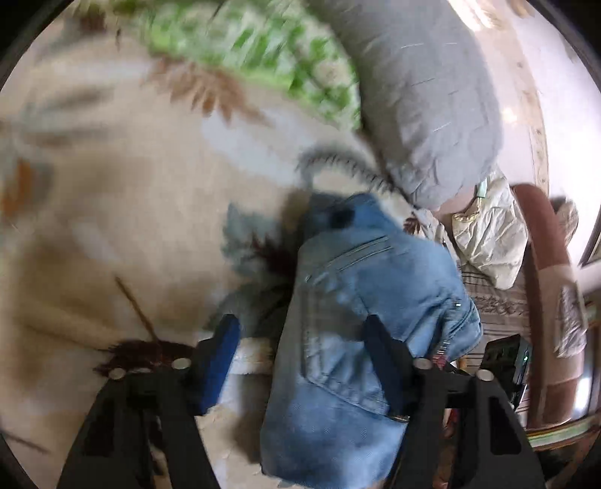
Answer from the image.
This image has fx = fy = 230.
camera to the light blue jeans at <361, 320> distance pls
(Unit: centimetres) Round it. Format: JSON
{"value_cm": 13}
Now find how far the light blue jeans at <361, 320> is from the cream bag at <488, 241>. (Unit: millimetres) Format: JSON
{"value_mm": 728}
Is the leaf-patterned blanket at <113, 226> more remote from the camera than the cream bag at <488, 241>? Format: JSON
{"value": false}
